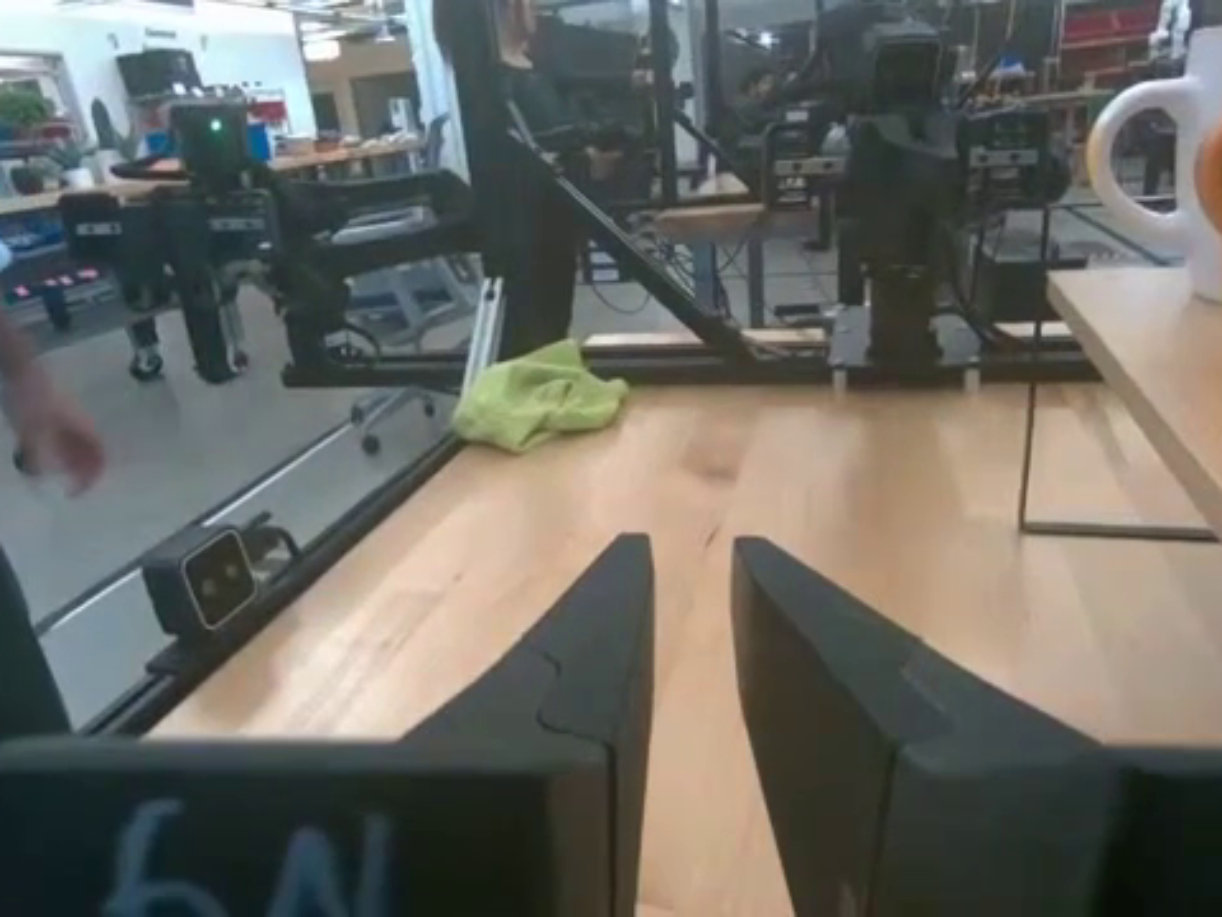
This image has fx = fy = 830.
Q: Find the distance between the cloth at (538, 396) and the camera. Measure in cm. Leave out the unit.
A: 69.8
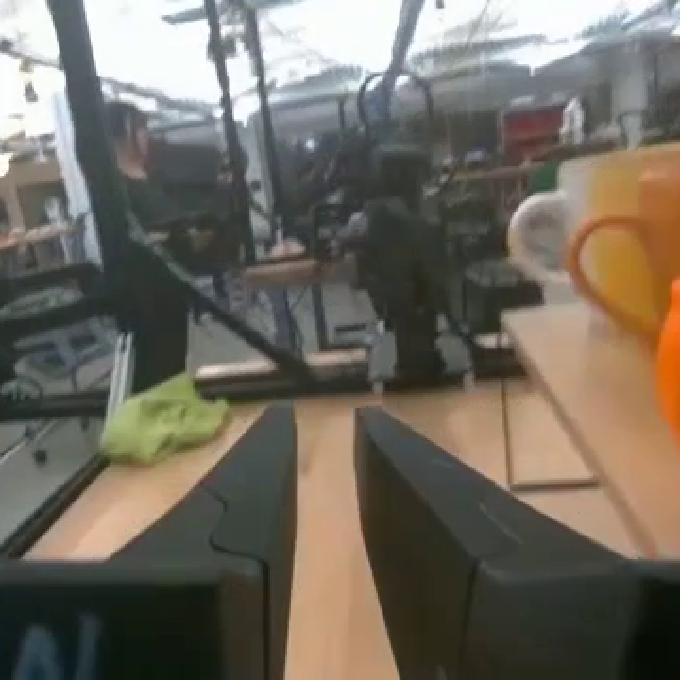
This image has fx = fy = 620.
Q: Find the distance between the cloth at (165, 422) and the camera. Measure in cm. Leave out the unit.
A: 69.9
